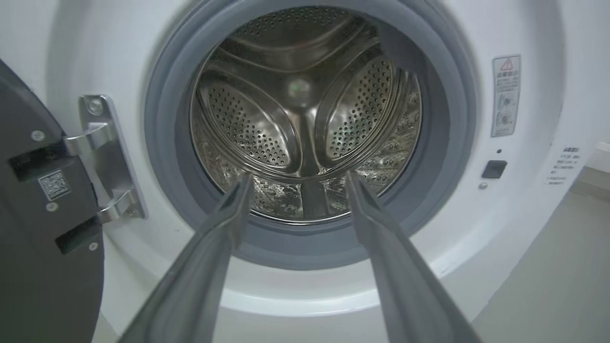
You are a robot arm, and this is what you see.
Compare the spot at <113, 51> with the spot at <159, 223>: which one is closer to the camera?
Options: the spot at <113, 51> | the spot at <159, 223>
the spot at <113, 51>
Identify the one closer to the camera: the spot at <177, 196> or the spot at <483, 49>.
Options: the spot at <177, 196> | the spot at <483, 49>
the spot at <483, 49>
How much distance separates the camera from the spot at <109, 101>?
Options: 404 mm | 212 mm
212 mm
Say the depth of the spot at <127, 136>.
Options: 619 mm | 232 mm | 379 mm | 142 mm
232 mm
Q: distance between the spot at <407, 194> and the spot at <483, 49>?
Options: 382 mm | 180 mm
180 mm
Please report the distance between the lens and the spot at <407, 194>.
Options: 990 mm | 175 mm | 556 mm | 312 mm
312 mm
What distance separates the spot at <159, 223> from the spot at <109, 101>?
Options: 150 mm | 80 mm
150 mm
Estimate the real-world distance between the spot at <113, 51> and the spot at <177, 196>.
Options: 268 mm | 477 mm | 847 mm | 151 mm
151 mm
